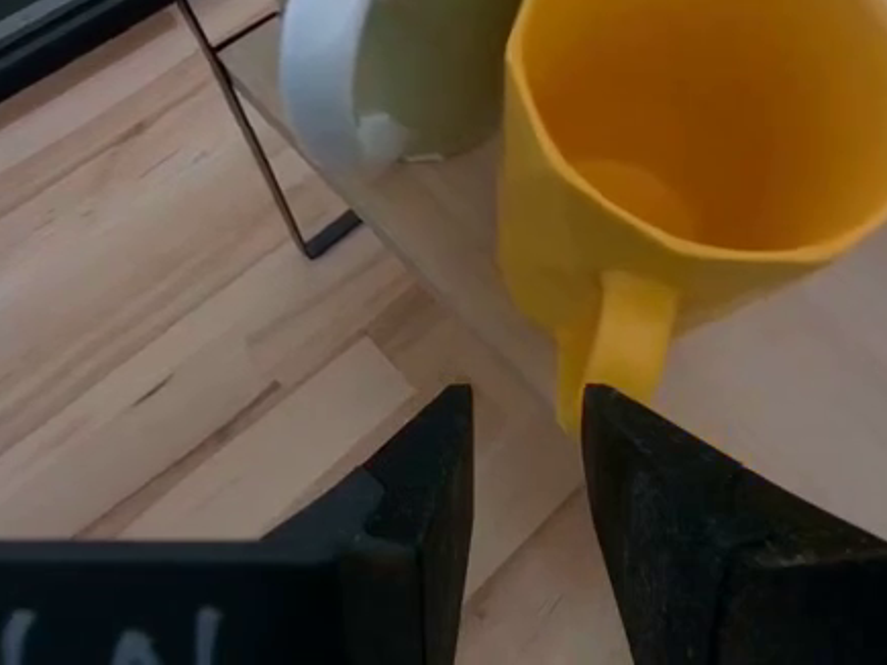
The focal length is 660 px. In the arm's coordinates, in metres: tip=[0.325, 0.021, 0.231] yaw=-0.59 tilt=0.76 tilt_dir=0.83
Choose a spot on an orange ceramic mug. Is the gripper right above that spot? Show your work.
Orange ceramic mug: at (712, 125)
Where the gripper would land: (434, 529)
Gap right in the picture ≈ 0.064 m
Gap up in the picture ≈ 0.095 m
Picture right, in the arm's axes = (cos(yaw), sin(yaw)) = (cos(-0.59), sin(-0.59)) = (0.831, -0.556)
Picture up, in the arm's axes = (-sin(yaw), cos(yaw)) = (0.556, 0.831)
Move = gap right × picture right + gap up × picture up = 0.064 × (0.831, -0.556) + 0.095 × (0.556, 0.831) = (0.106, 0.043) m
Goal = tip + move = (0.325, 0.021) + (0.106, 0.043) = (0.431, 0.064) m
Distance to move = √(0.106² + 0.043²) = 0.114 m
Lined up (within 0.02 m)? 0.114 ≥ 0.02, so no
